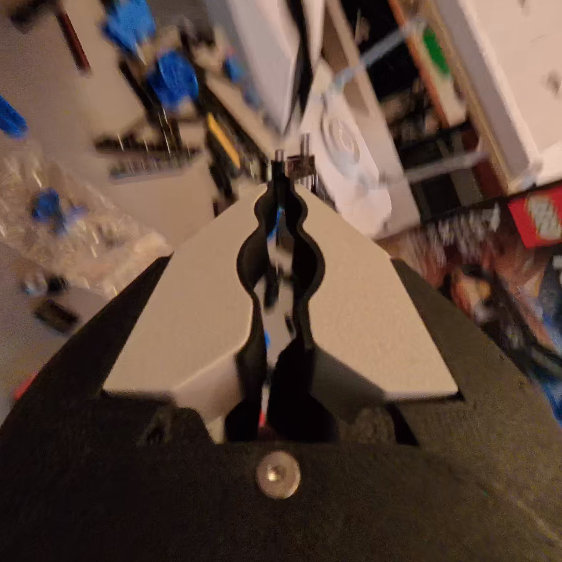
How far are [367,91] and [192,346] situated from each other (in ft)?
2.085

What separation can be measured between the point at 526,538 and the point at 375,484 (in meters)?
0.018

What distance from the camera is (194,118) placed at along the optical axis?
0.243m

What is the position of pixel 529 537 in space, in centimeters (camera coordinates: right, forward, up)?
(3.0, 5.0, -3.0)

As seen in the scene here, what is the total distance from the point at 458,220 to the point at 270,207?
17.6 cm

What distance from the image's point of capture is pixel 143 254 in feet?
0.652

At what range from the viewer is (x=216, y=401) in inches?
2.91

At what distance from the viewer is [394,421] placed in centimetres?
6.5

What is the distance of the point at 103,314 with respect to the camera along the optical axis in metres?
0.080

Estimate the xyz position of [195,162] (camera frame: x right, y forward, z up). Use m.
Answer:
(-0.059, 0.243, 0.084)

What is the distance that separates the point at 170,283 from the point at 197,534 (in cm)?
5.1

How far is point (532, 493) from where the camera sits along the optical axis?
0.057 meters

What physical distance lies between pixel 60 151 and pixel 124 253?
60mm

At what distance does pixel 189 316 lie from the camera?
80 millimetres

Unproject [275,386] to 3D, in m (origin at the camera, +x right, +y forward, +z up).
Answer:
(-0.003, 0.244, -0.062)

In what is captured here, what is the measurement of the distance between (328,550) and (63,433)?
42mm

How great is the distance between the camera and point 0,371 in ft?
0.477

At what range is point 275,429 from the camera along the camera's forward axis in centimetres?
23.6
